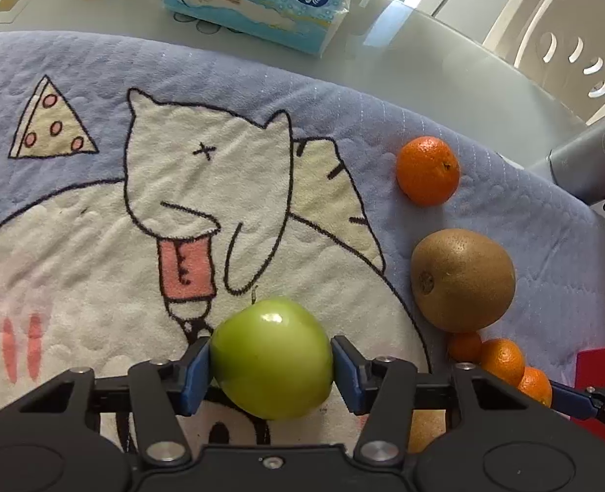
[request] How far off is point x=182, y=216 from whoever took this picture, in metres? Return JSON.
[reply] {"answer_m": 0.172}
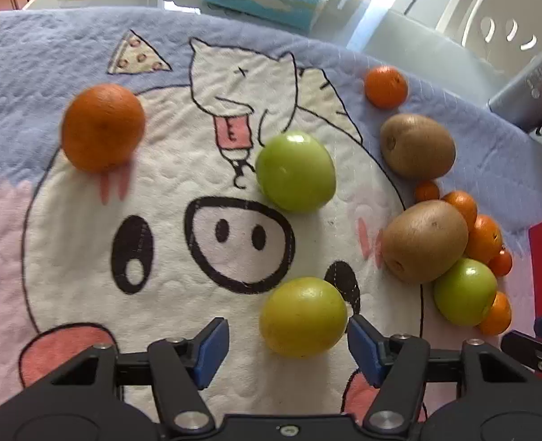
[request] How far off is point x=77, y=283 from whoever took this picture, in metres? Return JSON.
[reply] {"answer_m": 0.174}
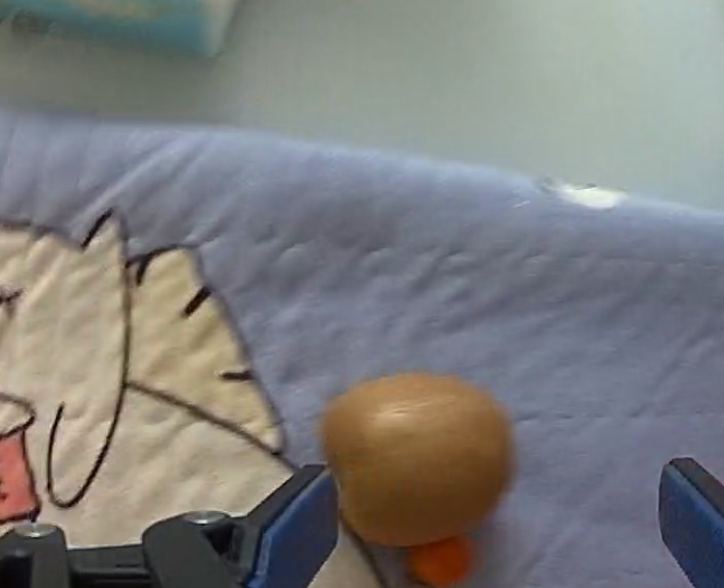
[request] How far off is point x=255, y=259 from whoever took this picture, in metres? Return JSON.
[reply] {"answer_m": 0.286}
